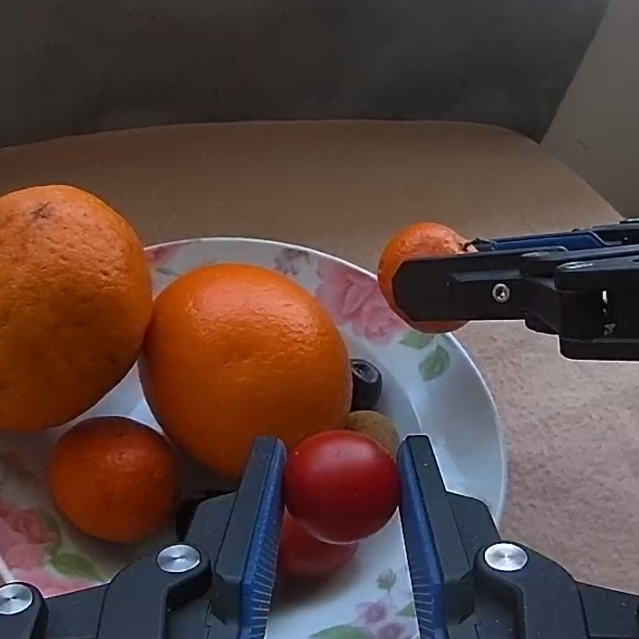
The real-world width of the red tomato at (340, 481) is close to 25 mm.
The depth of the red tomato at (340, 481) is 109 mm.
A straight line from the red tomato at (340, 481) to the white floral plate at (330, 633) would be 59 mm long.
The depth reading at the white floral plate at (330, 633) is 134 mm.
